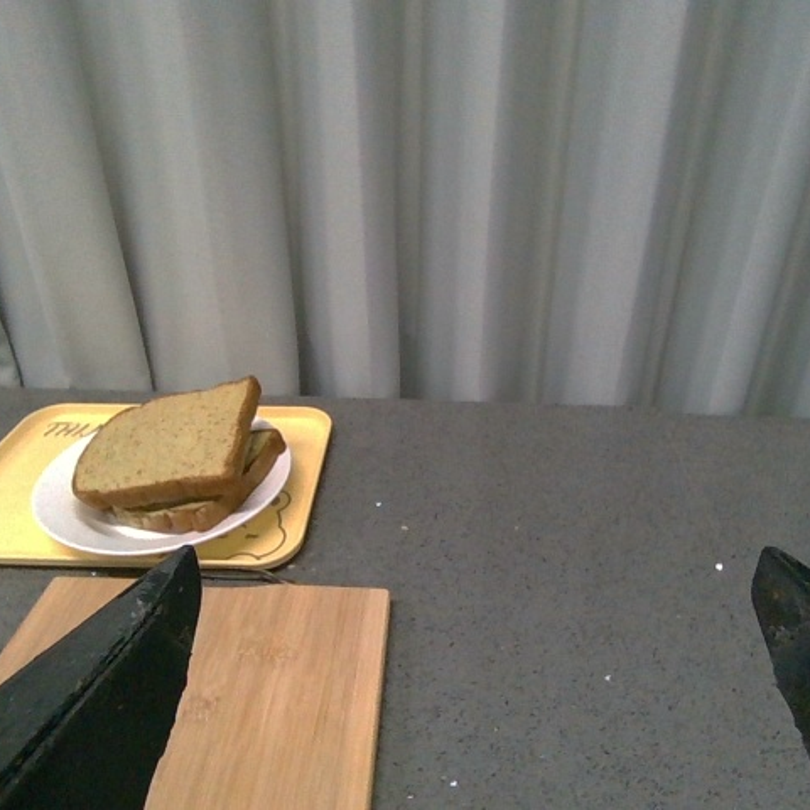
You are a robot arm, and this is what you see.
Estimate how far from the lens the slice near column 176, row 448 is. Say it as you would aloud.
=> fifty-one centimetres
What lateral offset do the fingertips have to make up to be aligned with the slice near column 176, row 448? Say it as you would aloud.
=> left: eighteen centimetres
